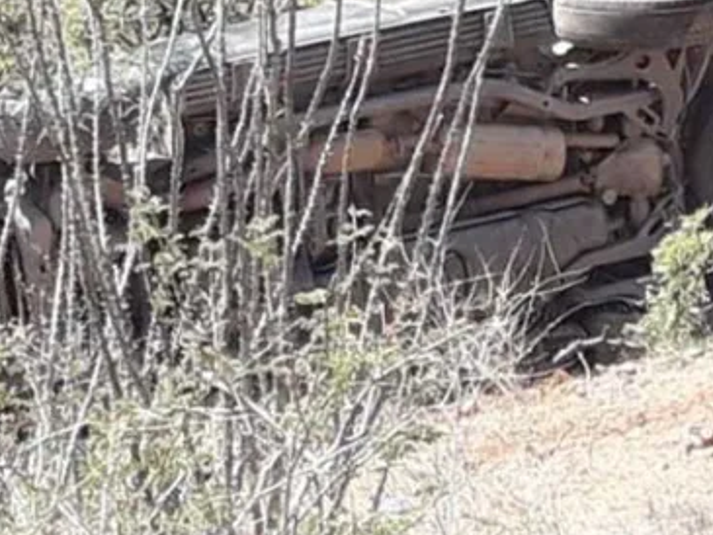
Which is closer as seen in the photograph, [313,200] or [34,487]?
[34,487]

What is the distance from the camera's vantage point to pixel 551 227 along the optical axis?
24.1 m

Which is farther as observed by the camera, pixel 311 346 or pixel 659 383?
pixel 659 383

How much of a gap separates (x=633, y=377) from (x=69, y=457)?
544 inches

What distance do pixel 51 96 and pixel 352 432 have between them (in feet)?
3.38

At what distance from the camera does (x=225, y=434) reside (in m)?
8.18

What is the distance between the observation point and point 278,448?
7.77 m

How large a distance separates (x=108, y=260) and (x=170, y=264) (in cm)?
15

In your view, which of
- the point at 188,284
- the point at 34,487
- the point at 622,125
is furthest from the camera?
the point at 622,125

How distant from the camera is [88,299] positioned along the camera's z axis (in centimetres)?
862

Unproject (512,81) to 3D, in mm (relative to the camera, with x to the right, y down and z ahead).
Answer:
(853, -1018, 23475)

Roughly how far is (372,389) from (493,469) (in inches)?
369

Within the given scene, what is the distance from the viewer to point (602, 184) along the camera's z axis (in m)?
24.7

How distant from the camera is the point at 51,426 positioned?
828 centimetres

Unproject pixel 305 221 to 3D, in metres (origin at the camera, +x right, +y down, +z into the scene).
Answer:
(-0.10, -0.09, 8.88)

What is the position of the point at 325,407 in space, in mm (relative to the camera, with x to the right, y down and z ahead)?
(-57, 255, 7866)

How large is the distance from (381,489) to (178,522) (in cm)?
116

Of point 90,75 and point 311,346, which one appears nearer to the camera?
point 311,346

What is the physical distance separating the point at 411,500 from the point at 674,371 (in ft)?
32.3

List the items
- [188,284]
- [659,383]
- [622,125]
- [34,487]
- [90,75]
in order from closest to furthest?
[34,487]
[188,284]
[90,75]
[659,383]
[622,125]

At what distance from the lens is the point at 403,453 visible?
8.43m

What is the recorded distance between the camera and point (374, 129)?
2226cm

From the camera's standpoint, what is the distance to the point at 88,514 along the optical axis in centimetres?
747
